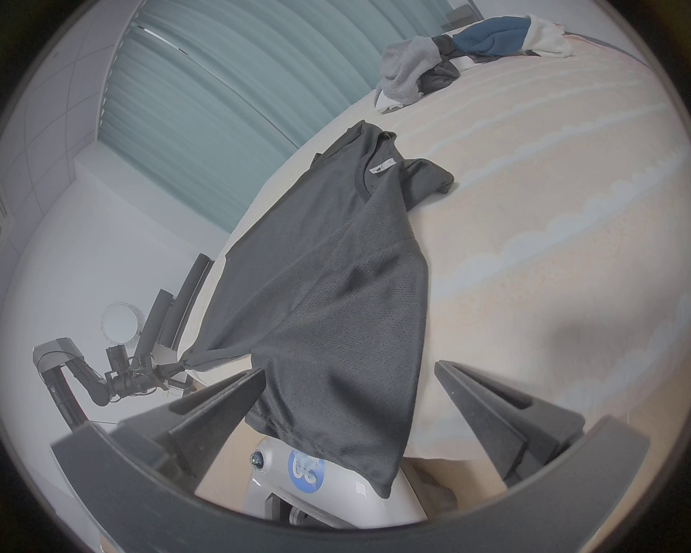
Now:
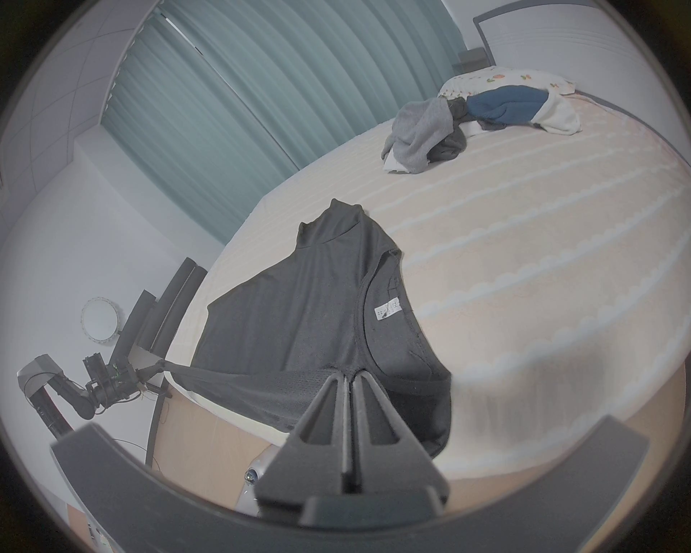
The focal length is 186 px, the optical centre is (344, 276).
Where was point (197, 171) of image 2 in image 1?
[199, 167]
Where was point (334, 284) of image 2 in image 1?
[325, 211]
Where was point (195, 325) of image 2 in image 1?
[202, 305]
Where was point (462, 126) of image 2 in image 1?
[453, 61]
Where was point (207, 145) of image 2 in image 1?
[205, 139]
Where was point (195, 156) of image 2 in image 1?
[195, 152]
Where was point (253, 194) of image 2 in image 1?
[257, 182]
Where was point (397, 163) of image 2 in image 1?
[389, 99]
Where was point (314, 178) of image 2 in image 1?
[312, 146]
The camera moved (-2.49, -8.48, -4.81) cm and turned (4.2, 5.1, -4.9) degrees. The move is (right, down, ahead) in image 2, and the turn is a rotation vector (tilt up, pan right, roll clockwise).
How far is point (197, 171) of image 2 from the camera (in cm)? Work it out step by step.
Match in image 1: (199, 167)
Lens distortion: too large to triangulate
Estimated depth ≈ 151.5 cm
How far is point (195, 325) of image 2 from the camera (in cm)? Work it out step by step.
Match in image 1: (202, 305)
Lens distortion: too large to triangulate
Estimated depth ≈ 58.7 cm
